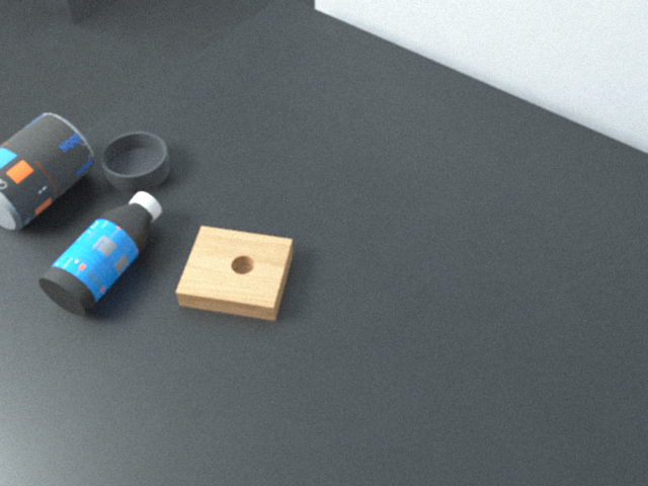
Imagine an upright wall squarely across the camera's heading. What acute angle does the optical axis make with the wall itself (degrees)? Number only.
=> 39
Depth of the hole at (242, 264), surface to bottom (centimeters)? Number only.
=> 1.5
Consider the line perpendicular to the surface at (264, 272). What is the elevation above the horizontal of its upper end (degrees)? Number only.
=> 90
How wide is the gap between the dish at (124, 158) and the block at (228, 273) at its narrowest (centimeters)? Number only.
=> 9.5
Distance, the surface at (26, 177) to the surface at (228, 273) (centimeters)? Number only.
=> 22.2
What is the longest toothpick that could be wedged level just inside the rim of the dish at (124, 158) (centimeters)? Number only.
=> 6.5
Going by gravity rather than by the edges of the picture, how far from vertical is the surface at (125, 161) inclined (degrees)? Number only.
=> 90
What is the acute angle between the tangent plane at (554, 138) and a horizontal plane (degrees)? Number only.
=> 0
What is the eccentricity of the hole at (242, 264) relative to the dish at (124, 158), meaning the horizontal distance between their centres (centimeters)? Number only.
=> 19.6
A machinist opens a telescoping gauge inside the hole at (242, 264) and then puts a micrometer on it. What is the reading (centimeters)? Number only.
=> 2.3
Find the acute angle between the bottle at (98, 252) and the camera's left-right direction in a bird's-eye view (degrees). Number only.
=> 62
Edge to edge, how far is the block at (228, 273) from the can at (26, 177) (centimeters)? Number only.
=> 15.1
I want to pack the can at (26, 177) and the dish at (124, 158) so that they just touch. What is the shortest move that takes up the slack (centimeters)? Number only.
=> 0.7
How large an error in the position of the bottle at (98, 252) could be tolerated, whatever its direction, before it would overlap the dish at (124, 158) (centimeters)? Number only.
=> 3.1
